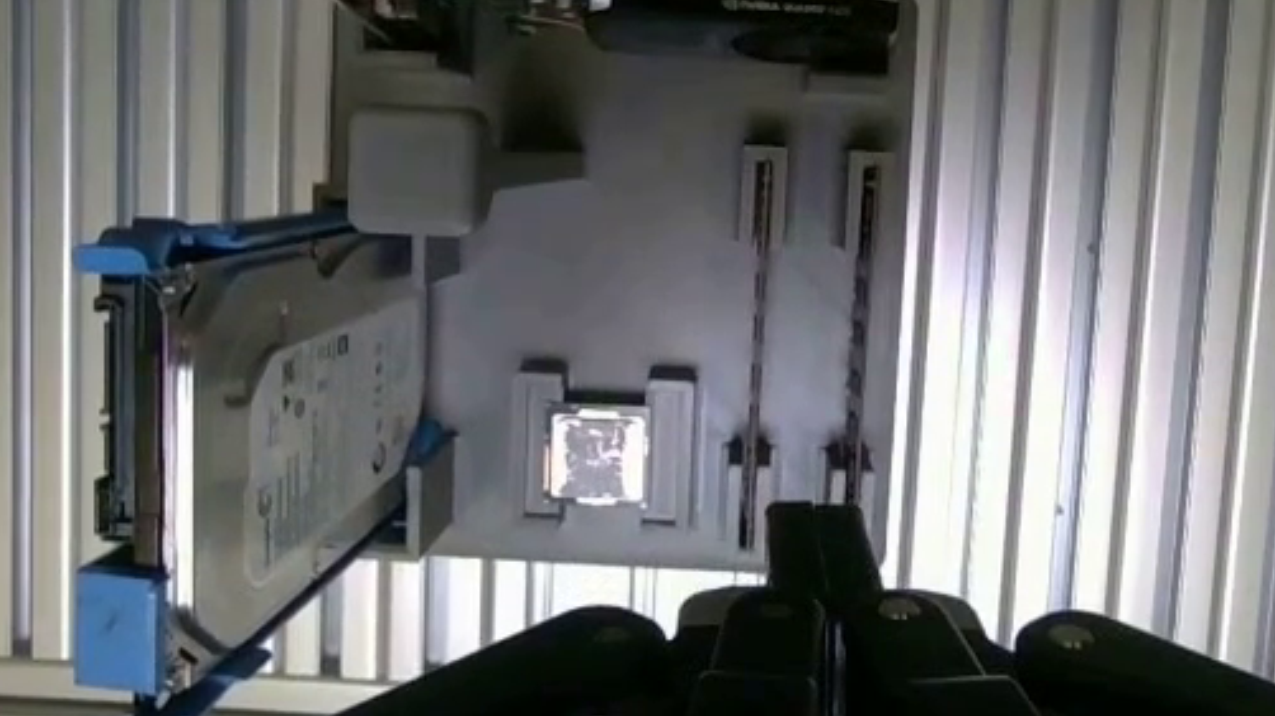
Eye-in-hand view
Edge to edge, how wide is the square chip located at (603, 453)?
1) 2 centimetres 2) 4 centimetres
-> 2
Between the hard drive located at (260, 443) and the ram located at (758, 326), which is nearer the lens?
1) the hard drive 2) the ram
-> 1
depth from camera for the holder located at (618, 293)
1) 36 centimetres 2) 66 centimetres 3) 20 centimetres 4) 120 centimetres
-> 1
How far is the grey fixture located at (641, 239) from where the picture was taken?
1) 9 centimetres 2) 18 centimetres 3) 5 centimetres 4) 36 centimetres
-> 4
